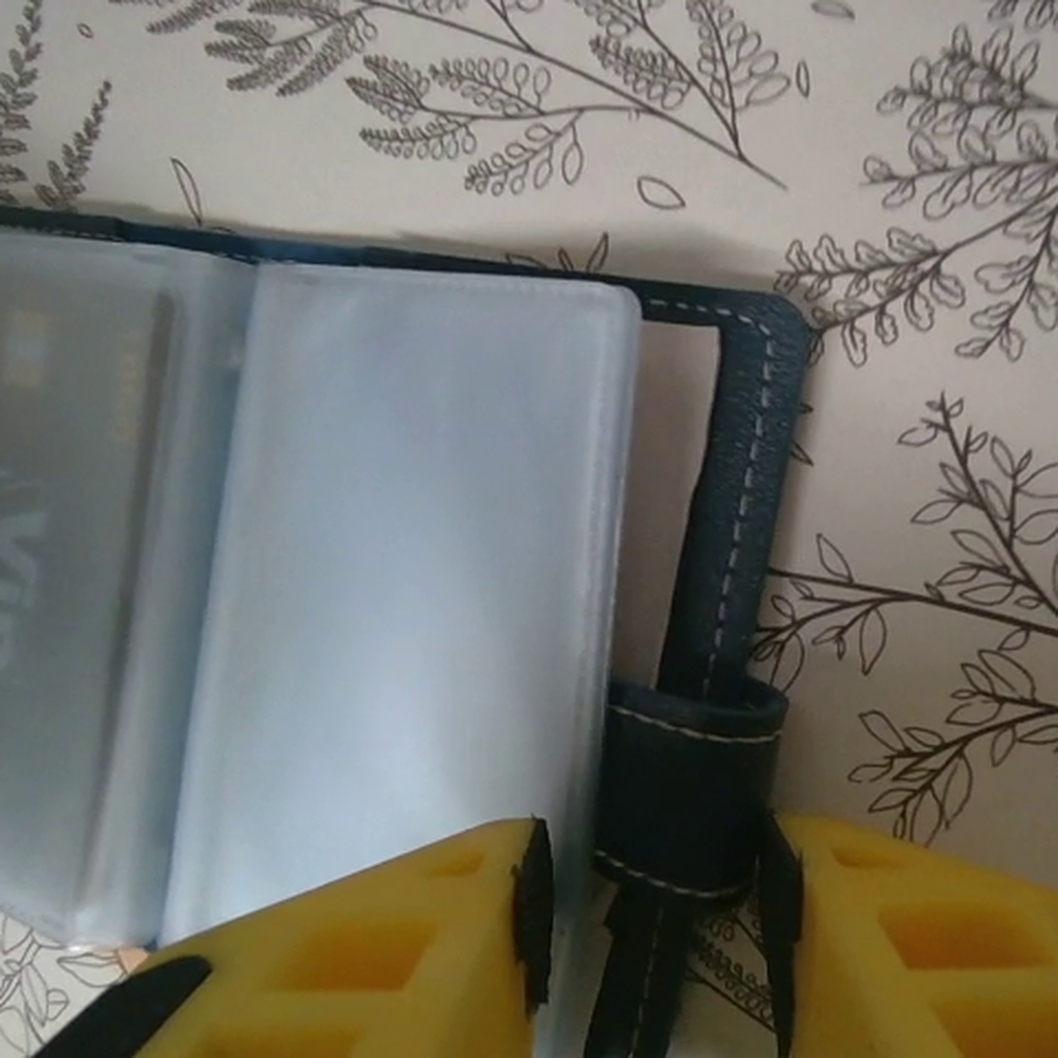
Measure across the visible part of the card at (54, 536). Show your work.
Actual size ≈ 8.9 cm
Opposite edges: (54, 256), (54, 902)
Size in the image = 902 - 256 = 646 px
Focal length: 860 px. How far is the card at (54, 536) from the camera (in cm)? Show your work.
Distance = focal length × actual size / size in the image = 860 × 8.9 / 646 = 11.8 cm
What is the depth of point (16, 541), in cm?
12.1
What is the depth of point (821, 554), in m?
0.096
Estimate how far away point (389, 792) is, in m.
0.100
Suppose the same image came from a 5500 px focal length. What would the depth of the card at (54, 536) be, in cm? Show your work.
Distance = focal length × actual size / size in the image = 5500 × 8.9 / 646 = 75.8 cm
